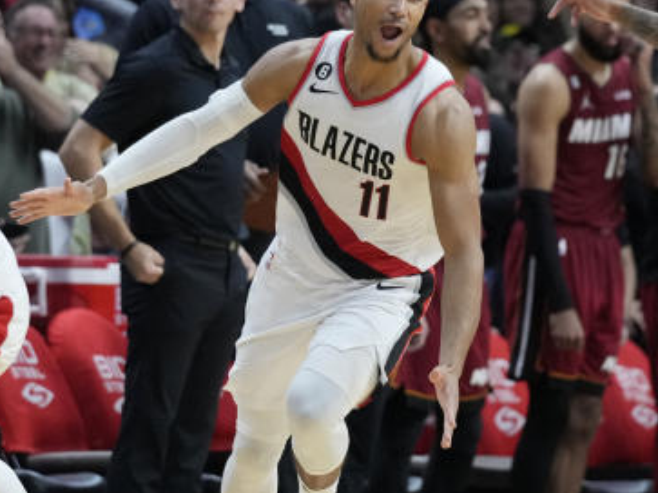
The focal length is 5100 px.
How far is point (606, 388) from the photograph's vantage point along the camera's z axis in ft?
71.1

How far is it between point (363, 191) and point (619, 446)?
7382 mm

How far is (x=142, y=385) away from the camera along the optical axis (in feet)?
61.7

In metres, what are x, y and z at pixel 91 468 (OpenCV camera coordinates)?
(-0.94, 0.88, 20.17)

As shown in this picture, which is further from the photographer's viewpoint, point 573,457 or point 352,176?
point 573,457

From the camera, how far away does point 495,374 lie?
2230 centimetres

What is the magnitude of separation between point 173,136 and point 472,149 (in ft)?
3.13

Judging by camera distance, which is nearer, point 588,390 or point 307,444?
point 307,444

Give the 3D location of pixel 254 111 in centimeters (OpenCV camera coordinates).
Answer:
(-23, -42, 1596)

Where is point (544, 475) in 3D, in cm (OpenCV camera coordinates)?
(90, 96, 2125)

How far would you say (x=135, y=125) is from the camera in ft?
62.0

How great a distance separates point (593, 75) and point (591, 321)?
1.02 m

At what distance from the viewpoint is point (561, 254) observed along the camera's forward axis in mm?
21198

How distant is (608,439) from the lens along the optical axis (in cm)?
2280

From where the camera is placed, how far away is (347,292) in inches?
620

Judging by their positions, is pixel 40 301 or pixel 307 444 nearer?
pixel 307 444

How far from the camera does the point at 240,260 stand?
19498mm

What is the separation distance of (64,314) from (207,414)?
74.4 inches

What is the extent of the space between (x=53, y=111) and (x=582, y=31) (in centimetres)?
219

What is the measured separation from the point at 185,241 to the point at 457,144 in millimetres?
3741

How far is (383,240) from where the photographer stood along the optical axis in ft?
51.8
